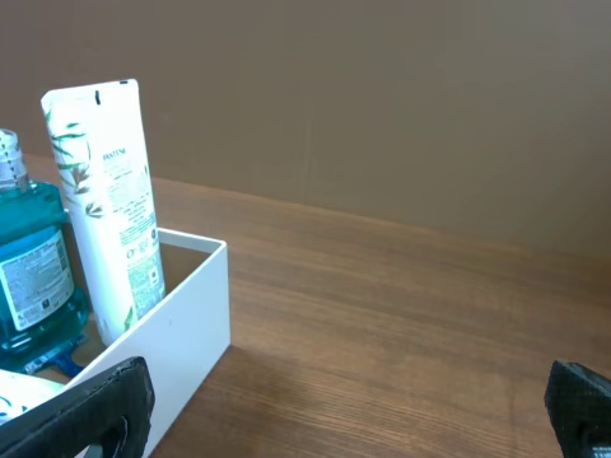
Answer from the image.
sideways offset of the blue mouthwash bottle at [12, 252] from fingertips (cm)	left 23
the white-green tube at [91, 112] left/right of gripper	left
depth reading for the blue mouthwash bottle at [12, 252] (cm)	27
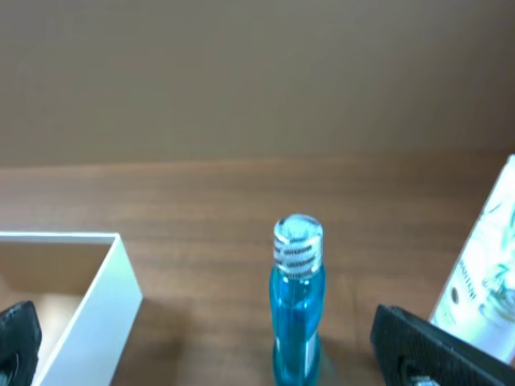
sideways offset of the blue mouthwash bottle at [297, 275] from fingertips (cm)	right 5
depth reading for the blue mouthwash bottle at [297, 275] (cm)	23
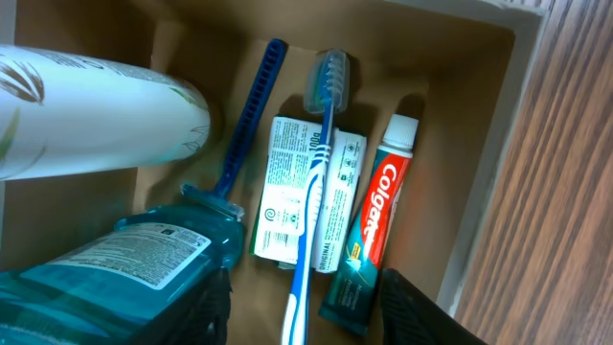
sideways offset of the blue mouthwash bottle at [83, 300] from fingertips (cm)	left 8
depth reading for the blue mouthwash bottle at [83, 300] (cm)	11
